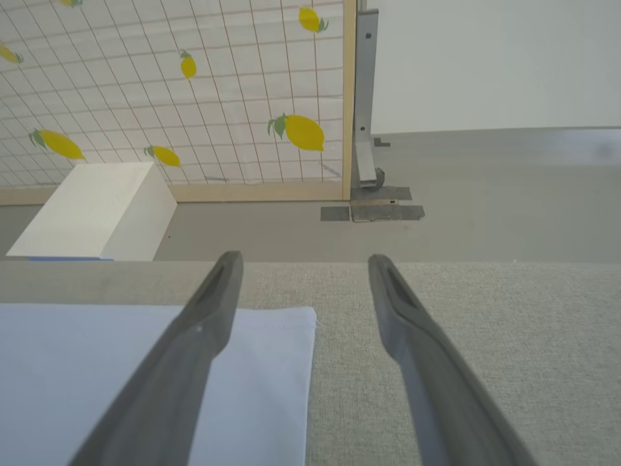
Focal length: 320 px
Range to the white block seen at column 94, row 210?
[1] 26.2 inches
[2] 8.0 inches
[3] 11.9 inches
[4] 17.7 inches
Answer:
[1]
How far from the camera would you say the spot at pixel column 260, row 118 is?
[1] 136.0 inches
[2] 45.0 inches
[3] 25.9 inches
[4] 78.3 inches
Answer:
[3]
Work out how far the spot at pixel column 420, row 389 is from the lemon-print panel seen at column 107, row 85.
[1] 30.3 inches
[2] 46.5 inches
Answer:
[1]
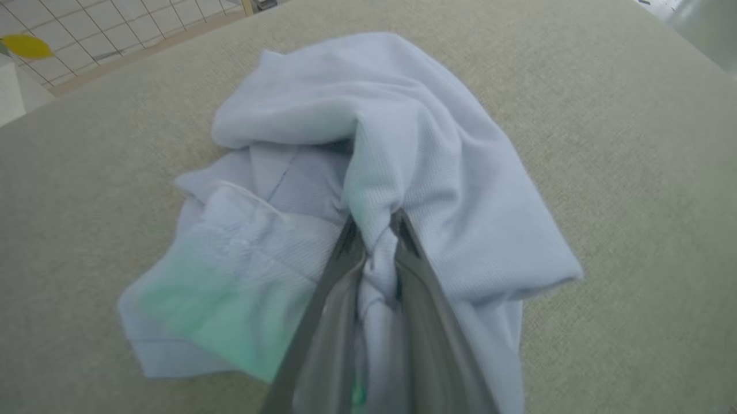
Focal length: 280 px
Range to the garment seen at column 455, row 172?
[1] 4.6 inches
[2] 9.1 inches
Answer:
[1]
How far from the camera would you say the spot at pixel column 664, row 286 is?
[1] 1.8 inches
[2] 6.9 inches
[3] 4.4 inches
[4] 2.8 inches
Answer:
[2]
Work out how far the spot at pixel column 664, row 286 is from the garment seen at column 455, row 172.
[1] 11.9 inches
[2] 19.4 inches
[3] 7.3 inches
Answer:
[3]
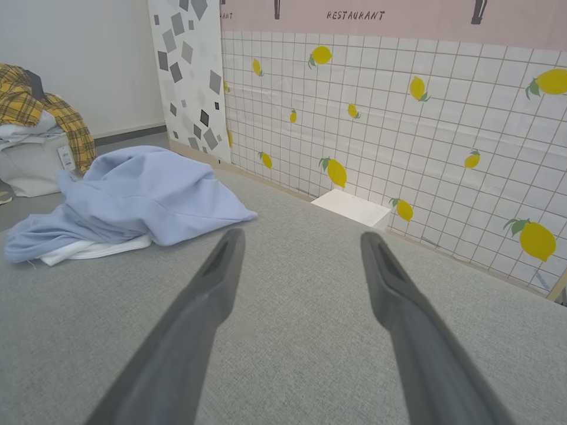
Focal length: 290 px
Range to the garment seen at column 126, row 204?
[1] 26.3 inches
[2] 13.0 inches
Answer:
[2]
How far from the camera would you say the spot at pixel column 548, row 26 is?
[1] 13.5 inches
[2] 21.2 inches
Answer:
[2]
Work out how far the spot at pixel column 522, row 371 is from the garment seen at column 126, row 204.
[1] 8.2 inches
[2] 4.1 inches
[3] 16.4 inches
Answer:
[3]
